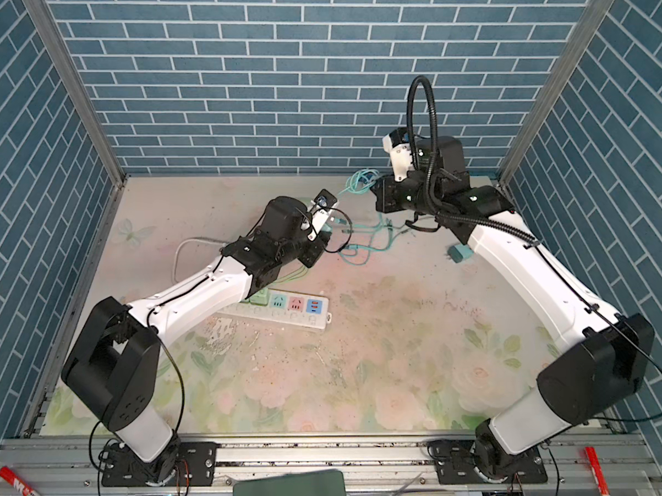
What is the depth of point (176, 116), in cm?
111.2
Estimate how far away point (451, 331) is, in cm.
92.4
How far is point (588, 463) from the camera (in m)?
0.753
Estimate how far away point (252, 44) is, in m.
0.960
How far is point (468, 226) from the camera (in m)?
0.562
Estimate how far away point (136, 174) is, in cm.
128.6
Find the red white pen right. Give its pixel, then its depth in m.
(603, 484), 0.723 m
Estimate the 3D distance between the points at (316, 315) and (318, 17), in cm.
67.1
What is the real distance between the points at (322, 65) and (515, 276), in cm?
68.7
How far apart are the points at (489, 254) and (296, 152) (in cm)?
76.5
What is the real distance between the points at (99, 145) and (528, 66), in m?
1.170
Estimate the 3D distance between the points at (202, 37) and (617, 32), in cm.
89.4
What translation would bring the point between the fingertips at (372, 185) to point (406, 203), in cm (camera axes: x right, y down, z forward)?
3.6, 3.8, -12.1
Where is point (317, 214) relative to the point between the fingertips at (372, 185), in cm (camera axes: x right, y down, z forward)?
-11.5, 5.7, -8.3
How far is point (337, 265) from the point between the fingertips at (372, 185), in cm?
29.0
